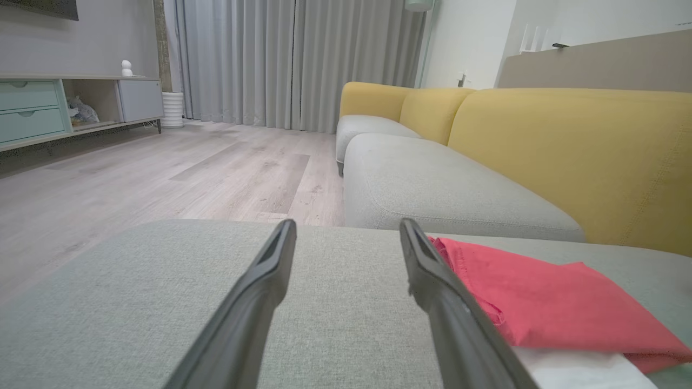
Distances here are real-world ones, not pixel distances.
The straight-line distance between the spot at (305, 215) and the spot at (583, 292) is 1099 mm.
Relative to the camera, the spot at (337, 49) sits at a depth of 3211 mm.
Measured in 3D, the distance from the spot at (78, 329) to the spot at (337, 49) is 3624 mm.
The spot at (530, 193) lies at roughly 783 mm from the camera.
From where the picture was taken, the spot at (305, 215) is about 1254 mm away.
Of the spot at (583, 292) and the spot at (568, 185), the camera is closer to the spot at (583, 292).
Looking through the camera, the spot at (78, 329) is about 203 mm away.
